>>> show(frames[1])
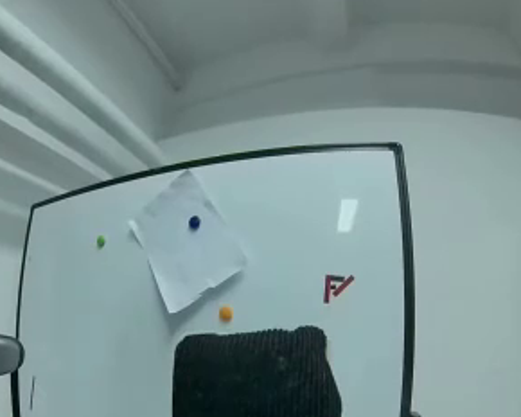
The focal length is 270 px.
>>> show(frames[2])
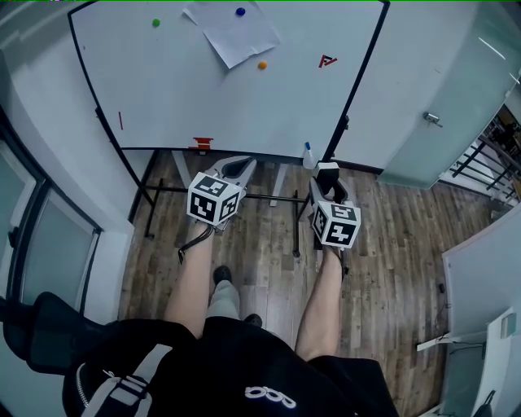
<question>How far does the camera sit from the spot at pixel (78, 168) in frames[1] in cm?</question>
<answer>125.9 cm, roughly.</answer>
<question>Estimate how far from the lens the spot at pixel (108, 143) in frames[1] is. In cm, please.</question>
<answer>Somewhere near 117.7 cm.</answer>
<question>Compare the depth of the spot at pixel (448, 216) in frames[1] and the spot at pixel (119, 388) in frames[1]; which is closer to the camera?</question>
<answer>The spot at pixel (119, 388) in frames[1] is the nearer one.</answer>
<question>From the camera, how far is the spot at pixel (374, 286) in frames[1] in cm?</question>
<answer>49.6 cm from the camera.</answer>
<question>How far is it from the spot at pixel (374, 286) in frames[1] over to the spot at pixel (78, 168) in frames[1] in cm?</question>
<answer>approx 141.3 cm</answer>
